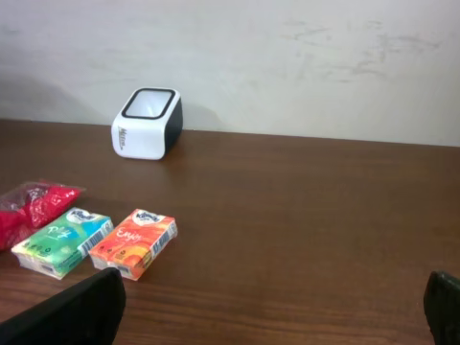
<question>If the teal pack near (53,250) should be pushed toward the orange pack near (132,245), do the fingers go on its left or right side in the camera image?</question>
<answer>left</answer>
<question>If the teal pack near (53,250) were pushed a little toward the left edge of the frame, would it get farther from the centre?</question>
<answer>yes</answer>
